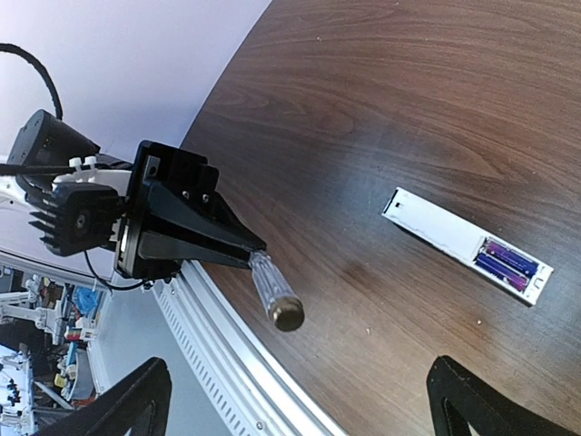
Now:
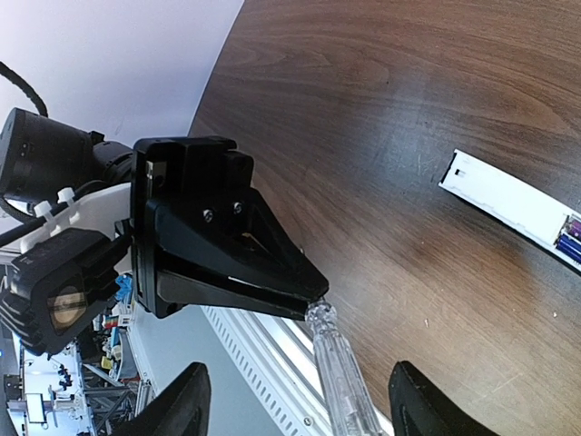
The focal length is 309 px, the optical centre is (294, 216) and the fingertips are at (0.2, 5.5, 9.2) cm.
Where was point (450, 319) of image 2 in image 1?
[389, 327]
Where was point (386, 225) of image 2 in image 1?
[338, 249]
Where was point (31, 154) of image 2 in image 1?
[51, 147]
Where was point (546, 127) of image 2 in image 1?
[475, 171]
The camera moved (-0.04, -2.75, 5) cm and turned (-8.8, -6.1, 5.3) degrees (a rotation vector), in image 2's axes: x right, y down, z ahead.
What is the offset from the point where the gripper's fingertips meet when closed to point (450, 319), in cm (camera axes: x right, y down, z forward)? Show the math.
In image 1: (389, 327)
Lens distortion: too large to triangulate
Depth ~ 20.2 cm
Right of the camera ~ 11.7 cm
Down from the camera ~ 7.7 cm
From the fingertips = (right, down, depth) - fingertips = (11.7, 7.7, 20.2) - (0.2, 5.5, 9.2) = (11.5, 2.2, 11.0) cm
Would closing now pinch that exact spot? no
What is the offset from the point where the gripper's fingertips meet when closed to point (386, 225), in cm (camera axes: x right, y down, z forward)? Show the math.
In image 1: (338, 249)
Lens distortion: small
Without the rotation = (338, 249) rotated by (8.8, 6.1, -5.3) degrees = (373, 196)
Shift in y = 196 - 225 = -29 px
Pixels from centre = 196 - 216 = -20 px
Depth = (focal length * move down - pixels from centre * move ahead) / shift = (309 * (-2.75) - (-20) * 5) / (-29) = (-849.75 - (-100)) / (-29) = -749.75 / (-29) = 25.9 cm
Right of the camera ~ 7.9 cm
Down from the camera ~ 0.8 cm
From the fingertips = (right, down, depth) - fingertips = (7.9, 0.8, 25.9) - (0.2, 5.5, 9.2) = (7.7, -4.7, 16.7) cm
Would closing now pinch that exact spot? no
